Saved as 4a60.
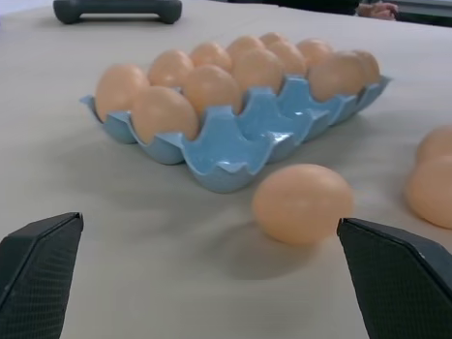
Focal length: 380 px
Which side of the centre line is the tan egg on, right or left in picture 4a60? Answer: right
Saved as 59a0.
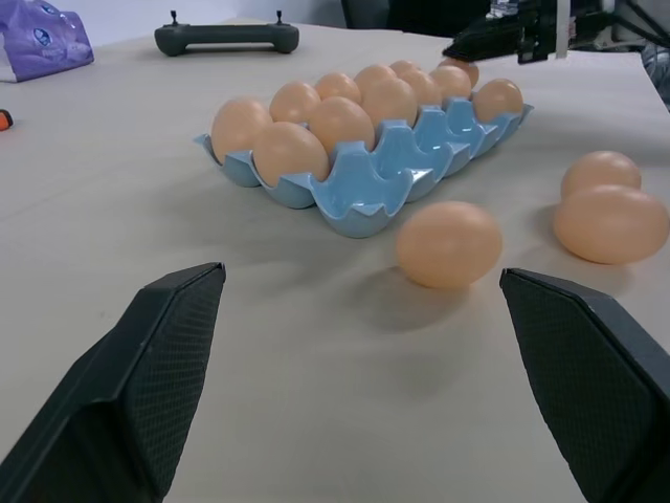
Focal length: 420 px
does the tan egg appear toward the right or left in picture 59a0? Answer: right
